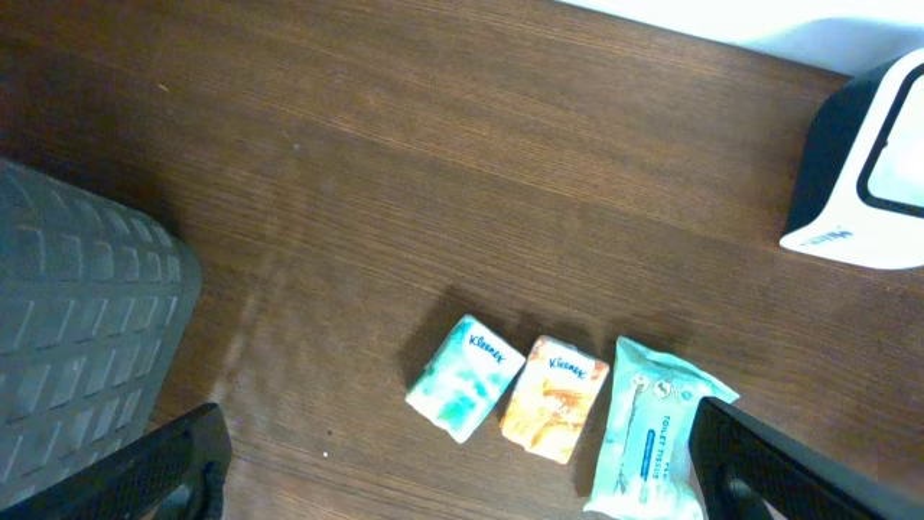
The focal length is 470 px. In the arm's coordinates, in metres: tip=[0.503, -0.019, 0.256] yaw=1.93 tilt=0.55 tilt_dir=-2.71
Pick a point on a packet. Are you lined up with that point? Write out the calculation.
Packet: at (472, 367)
Where the gripper would land: (477, 341)
Error right in the image: about -0.003 m
Error up in the image: about -0.017 m
Image right, in the arm's axes = (cos(yaw), sin(yaw)) = (cos(1.93), sin(1.93)) = (-0.352, 0.936)
Image up, in the arm's axes = (-sin(yaw), cos(yaw)) = (-0.936, -0.352)
Move = error right * image right + error up * image up = -0.003 * (-0.352, 0.936) + (-0.017) * (-0.936, -0.352) = (0.017, 0.003) m
Target = tip + move = (0.503, -0.019) + (0.017, 0.003) = (0.520, -0.016) m
Distance to move = sqrt(0.017^2 + 0.003^2) = 0.017 m
Lined up (within 0.02 m)? 0.017 < 0.02, so yes
